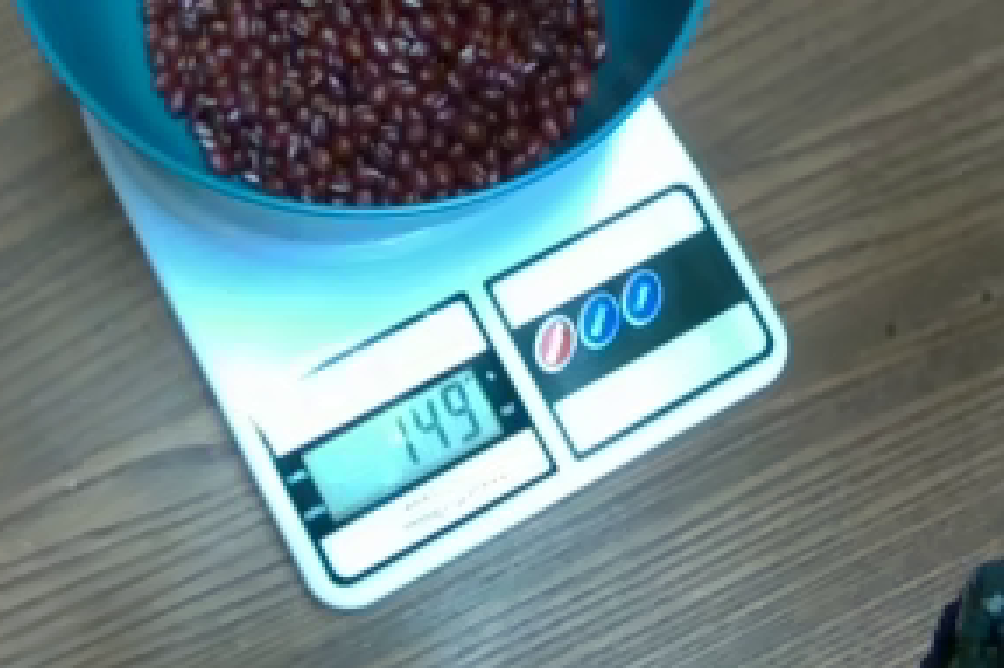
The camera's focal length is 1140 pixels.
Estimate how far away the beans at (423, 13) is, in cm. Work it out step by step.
Actual span ≈ 12.7 cm
Edge pixels: (146, 35), (603, 0)
Span in pixels = √((603 − 146)² + (35 − 0)²) = 458 px
Distance = focal length × actual span ÷ span in pixels = 1140 × 12.7 ÷ 458 = 31.6 cm
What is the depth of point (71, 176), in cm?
35.1
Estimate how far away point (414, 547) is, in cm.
30.8
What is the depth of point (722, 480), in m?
0.332
